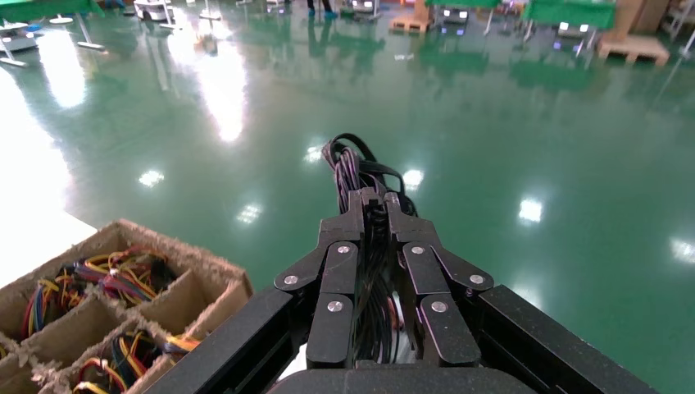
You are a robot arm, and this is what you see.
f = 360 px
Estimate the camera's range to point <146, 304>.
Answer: About 470 mm
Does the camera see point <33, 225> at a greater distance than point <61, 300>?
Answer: Yes
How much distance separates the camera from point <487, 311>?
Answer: About 92 mm
